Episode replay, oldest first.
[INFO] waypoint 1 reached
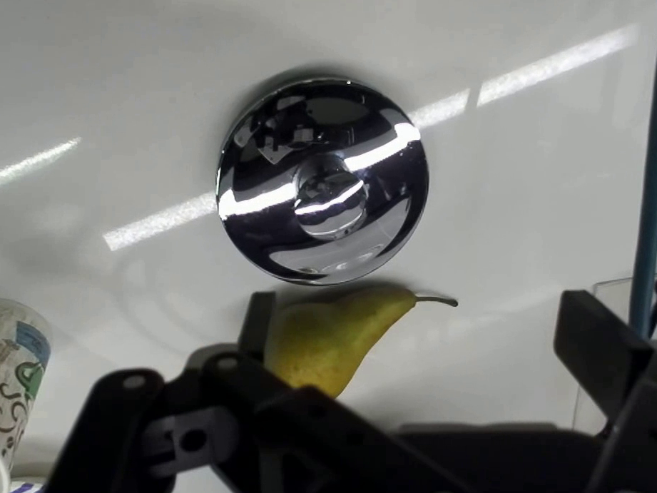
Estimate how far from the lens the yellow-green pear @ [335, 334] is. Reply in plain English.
Its depth is about 318 mm.
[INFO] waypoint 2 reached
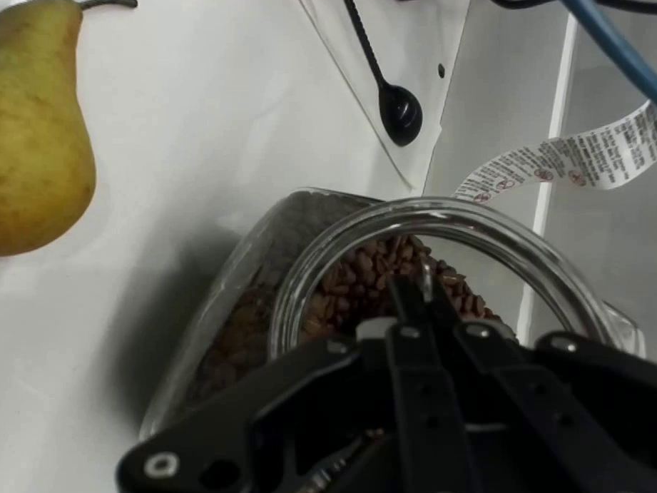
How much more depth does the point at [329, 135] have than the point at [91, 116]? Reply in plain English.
The point at [329, 135] sits 130 mm further back.
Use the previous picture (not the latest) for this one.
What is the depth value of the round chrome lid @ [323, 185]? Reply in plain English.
Roughly 307 mm.
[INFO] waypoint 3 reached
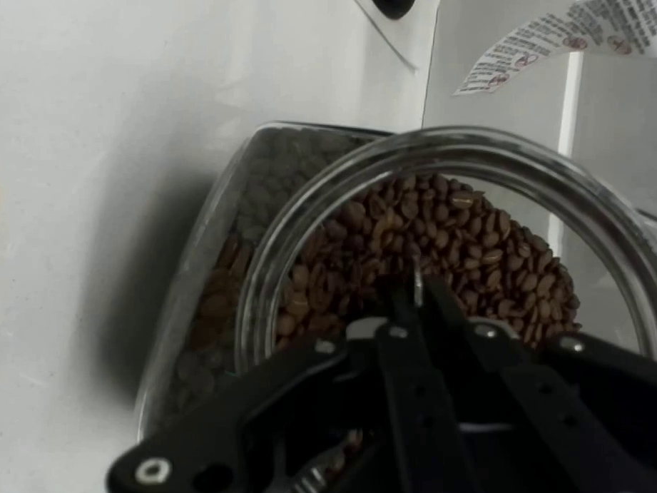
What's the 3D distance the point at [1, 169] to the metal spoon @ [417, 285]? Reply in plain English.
Straight line: 158 mm.
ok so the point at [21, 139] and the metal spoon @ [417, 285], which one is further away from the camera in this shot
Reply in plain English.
The point at [21, 139] is more distant.
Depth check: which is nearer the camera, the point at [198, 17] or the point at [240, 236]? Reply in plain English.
The nearer one is the point at [240, 236].
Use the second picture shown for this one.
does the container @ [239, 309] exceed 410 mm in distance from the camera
Nope.
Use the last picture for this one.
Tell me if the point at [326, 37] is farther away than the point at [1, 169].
Yep.
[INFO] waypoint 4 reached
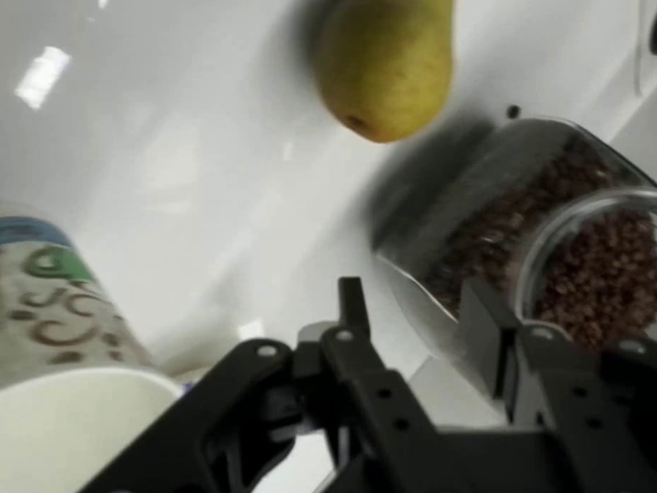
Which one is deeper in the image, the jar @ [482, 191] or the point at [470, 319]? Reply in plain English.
It would be the jar @ [482, 191].
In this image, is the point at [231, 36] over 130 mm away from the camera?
Yep.
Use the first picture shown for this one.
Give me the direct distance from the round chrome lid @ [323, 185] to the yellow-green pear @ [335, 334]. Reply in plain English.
Estimated: 90 mm.
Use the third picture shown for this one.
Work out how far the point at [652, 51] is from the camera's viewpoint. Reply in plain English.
It's 220 mm away.
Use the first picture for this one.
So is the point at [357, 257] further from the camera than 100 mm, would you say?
Yep.
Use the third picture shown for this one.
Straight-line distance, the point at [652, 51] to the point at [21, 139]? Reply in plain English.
255 mm or so.
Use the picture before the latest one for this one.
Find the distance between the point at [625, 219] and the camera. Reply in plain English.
The depth is 150 mm.
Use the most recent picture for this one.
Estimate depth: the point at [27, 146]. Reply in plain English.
Close to 212 mm.
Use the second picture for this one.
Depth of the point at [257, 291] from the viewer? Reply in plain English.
It's about 212 mm away.
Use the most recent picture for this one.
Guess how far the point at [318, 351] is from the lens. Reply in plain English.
It's roughly 127 mm from the lens.
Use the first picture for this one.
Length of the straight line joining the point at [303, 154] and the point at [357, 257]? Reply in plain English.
It comes to 77 mm.
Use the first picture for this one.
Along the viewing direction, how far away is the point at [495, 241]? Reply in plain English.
That's 363 mm.
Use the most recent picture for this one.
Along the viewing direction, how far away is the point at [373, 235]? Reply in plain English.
Somewhere near 368 mm.
